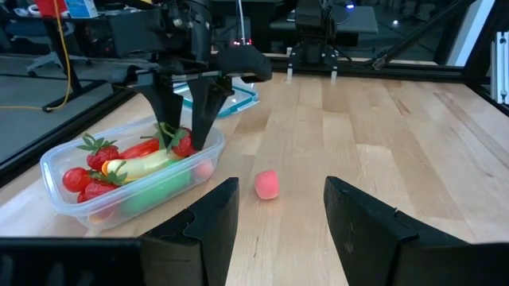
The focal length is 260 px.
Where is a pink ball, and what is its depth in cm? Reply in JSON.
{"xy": [266, 179], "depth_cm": 28.2}
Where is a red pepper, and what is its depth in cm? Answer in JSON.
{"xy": [147, 147], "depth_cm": 31.7}
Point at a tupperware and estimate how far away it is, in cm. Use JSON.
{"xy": [114, 207], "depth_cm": 23.3}
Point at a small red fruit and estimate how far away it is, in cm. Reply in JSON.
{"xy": [76, 179], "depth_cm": 25.2}
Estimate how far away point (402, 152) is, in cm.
36.5
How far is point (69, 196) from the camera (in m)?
0.245
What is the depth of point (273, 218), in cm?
26.6
